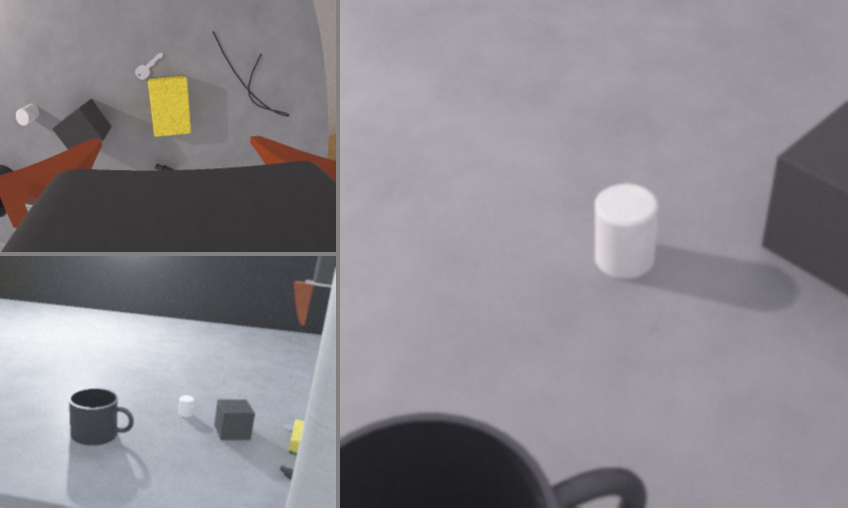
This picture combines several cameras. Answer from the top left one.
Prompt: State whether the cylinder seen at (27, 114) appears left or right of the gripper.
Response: left

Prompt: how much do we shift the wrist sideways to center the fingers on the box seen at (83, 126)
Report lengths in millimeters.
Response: 128 mm left

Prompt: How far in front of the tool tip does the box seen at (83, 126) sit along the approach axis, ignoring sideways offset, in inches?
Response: 6.7 in

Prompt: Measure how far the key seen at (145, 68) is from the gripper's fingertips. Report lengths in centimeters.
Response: 23.1 cm

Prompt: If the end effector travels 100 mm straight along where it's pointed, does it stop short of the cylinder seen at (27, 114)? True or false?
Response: true

